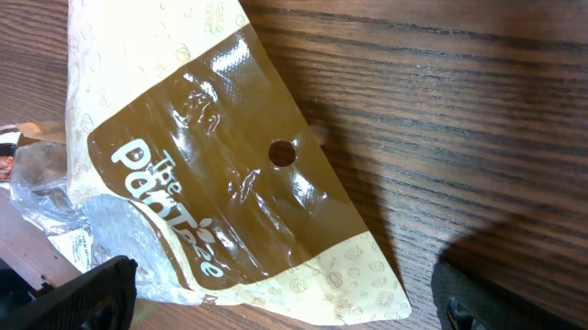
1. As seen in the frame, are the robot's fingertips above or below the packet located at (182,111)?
The robot's fingertips appear below the packet located at (182,111) in the frame.
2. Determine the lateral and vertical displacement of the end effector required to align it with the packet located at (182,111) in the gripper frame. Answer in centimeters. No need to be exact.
Move 4 centimeters left and 5 centimeters up.
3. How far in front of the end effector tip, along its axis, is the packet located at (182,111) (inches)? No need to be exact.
1 inch.
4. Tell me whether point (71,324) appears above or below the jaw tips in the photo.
In the photo, point (71,324) is below the jaw tips.
